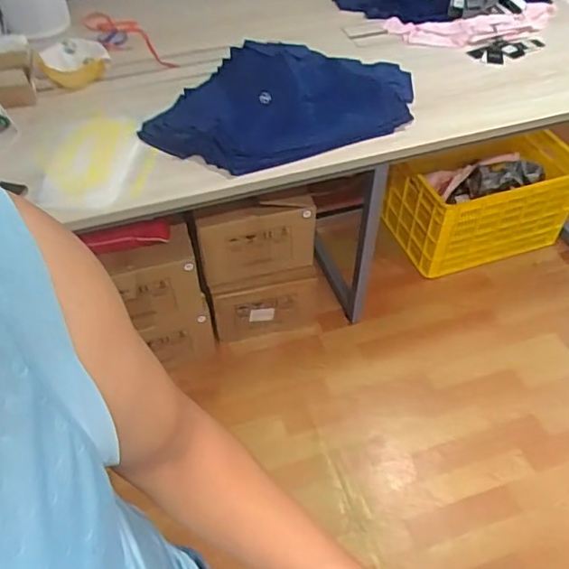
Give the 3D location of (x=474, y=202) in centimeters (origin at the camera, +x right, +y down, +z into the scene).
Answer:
(61.8, -26.6, 183.1)

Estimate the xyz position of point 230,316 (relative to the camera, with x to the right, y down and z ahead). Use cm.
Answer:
(-17.2, 10.3, 180.1)

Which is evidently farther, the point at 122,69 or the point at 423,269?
the point at 423,269

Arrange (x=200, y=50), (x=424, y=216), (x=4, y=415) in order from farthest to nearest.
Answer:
(x=424, y=216) → (x=200, y=50) → (x=4, y=415)

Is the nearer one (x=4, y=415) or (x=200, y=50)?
(x=4, y=415)

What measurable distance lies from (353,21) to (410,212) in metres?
0.675

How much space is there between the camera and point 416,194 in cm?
198.5

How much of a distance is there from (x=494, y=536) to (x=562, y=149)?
1342 mm

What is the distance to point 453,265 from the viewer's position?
2073 millimetres

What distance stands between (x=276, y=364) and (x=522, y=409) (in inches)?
30.51

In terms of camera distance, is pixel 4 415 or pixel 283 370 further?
pixel 283 370

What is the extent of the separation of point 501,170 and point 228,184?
1.158 metres

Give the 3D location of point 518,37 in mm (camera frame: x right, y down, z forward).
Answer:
(713, -752, 1714)

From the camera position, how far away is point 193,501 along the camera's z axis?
0.463 m

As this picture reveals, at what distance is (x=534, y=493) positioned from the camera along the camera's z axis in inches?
61.01

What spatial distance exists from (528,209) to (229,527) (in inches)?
70.54

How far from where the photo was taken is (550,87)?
157.6 cm

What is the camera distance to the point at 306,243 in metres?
1.706

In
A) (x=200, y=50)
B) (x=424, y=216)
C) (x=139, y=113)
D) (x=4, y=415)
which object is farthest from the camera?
(x=424, y=216)

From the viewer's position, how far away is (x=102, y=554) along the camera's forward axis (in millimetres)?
275

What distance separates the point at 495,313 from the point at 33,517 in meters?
1.940

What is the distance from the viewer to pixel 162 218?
1.442 metres

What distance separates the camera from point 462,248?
2.013m
